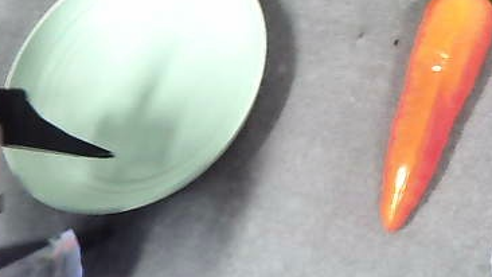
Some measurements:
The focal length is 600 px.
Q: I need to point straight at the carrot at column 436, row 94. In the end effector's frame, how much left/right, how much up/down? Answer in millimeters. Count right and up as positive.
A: 79, -25
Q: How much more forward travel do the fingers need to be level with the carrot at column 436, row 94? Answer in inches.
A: 7.9
